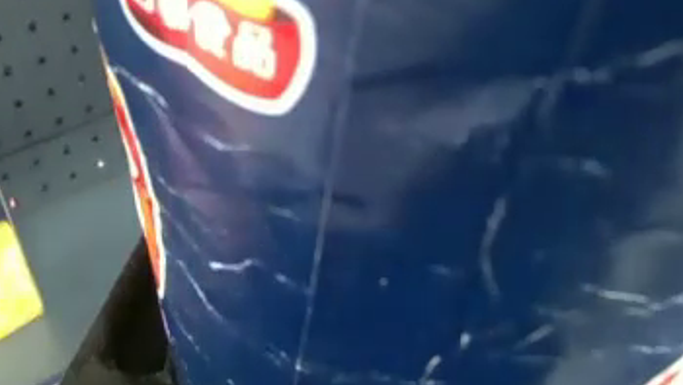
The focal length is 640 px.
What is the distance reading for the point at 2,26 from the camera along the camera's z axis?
0.348 m

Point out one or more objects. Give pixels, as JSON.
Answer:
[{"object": "held can", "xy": [496, 206]}]

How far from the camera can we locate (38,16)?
0.361 meters

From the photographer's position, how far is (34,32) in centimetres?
36.4

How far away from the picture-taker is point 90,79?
1.355ft
